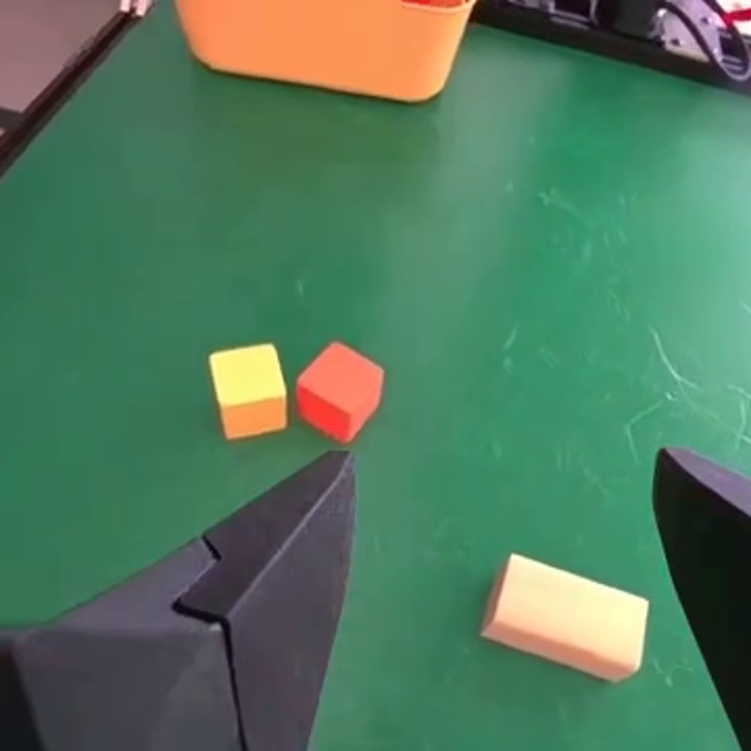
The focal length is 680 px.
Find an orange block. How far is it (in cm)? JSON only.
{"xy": [560, 616], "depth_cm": 26.9}
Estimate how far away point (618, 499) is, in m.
0.336
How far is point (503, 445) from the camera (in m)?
0.342
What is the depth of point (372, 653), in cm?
27.7
